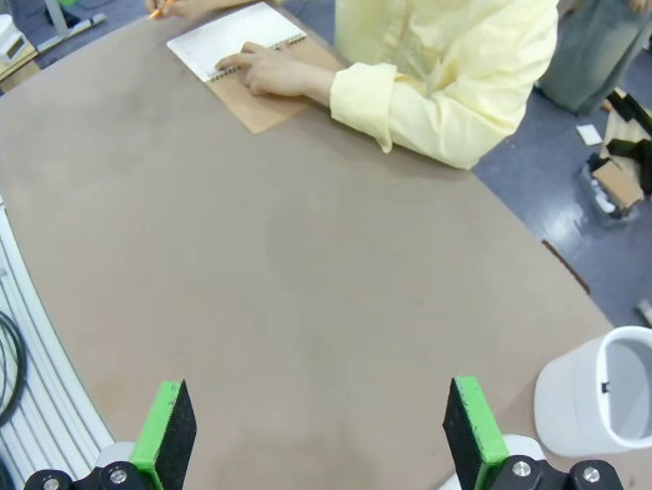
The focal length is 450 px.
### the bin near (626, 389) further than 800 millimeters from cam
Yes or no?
no

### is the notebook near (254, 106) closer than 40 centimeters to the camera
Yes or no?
no

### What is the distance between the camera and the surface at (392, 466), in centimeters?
approx. 45.9 centimeters

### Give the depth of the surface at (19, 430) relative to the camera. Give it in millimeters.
approx. 545 millimeters

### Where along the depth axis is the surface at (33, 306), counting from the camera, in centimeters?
approx. 63.3 centimeters

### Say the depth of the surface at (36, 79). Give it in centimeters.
approx. 67.3 centimeters

